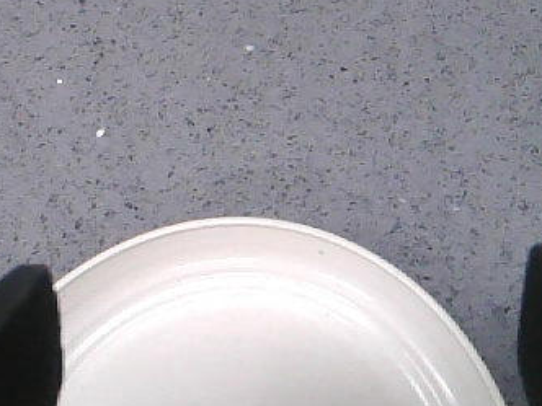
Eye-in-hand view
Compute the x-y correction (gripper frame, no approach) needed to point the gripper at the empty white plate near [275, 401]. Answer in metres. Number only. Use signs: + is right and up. -0.001, -0.142
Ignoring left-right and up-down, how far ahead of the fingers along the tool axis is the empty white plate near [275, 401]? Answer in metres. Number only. 0.139
